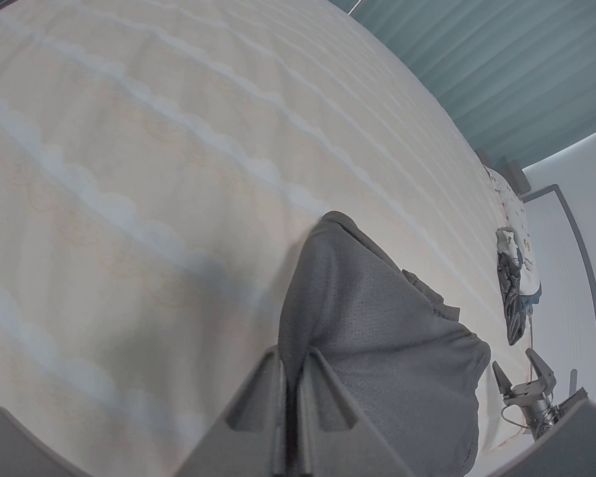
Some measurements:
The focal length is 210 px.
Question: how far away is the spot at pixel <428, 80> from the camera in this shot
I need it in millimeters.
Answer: 1043

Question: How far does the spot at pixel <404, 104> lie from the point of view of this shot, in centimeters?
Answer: 41.2

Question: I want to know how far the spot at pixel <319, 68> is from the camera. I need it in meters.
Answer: 0.247

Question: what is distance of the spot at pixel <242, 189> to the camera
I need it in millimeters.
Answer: 129

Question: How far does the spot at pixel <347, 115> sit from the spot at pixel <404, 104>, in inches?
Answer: 12.0

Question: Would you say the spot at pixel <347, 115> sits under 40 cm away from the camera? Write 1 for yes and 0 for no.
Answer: 1

